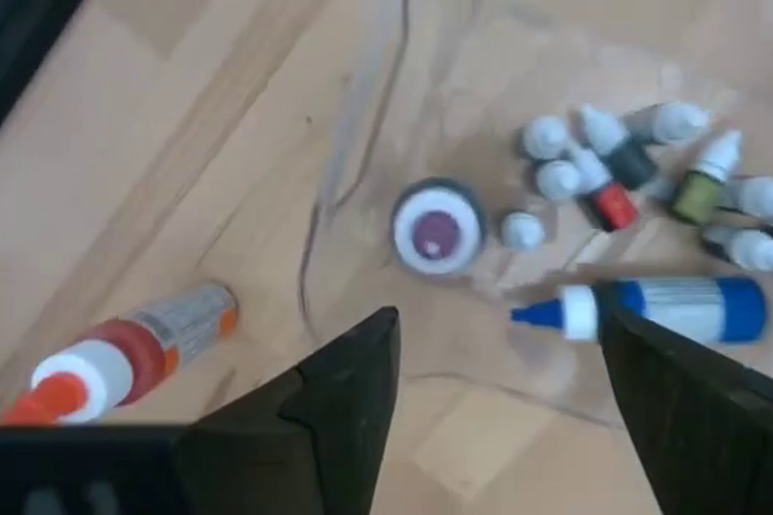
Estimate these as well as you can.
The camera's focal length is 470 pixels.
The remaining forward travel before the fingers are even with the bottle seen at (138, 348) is 0.062 m.
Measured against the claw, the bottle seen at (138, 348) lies left.
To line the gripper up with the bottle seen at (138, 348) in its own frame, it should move 0.135 m to the left and 0.043 m down.
